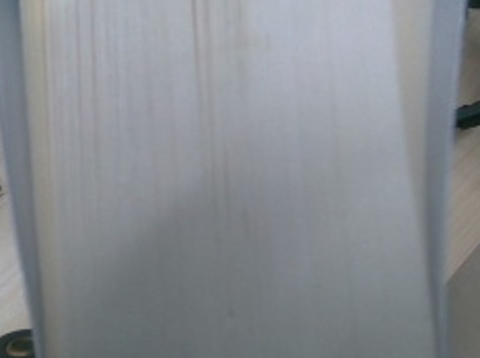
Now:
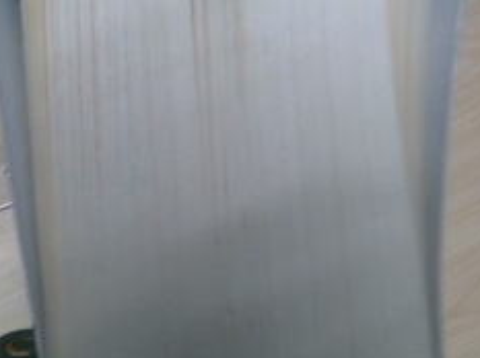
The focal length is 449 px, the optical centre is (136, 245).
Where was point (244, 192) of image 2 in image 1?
moved
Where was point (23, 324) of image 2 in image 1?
out of view
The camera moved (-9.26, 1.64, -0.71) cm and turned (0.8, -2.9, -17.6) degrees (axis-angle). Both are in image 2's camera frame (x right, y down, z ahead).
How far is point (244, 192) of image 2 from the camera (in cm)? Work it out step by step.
In image 1: it moved, so can't triangulate
Depth by eye ≈ 5.8 cm
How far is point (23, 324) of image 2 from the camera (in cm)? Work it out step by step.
In image 1: out of view, so can't triangulate
Depth by eye ≈ 29.8 cm
